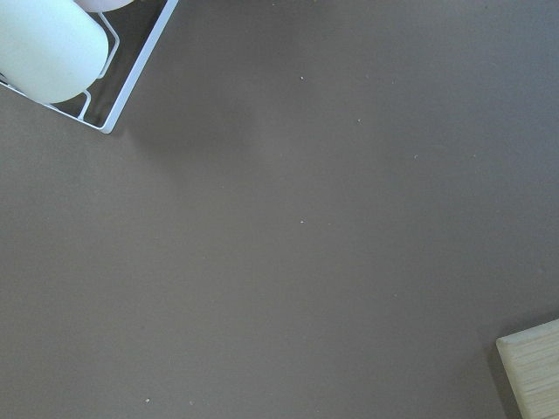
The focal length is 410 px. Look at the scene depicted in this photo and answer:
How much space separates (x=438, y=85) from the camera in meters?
0.369

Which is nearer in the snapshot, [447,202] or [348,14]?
[447,202]

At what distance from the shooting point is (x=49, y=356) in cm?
36.1

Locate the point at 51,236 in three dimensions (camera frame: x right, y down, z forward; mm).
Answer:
(-210, 23, 374)

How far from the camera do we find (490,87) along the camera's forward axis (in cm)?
36.6

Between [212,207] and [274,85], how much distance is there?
12.7cm

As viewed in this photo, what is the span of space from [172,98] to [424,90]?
0.233 m

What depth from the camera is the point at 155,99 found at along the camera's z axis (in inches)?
15.10

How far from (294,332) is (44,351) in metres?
0.224

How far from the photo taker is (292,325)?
352mm

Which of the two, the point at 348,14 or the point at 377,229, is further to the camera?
the point at 348,14

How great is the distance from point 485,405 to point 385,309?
0.366ft

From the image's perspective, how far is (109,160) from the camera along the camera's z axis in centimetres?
37.9

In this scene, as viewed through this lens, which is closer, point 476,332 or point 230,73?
point 476,332

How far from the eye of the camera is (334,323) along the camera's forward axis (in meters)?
0.350

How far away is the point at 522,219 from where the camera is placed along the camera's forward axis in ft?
1.154

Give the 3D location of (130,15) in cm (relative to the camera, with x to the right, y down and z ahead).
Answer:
(-14.4, -18.9, 39.0)

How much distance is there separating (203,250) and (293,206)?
3.54 inches

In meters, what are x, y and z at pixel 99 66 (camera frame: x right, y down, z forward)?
(-0.132, -0.106, 0.295)

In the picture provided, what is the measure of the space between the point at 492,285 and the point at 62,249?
38.2 centimetres

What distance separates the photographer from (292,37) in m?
0.383
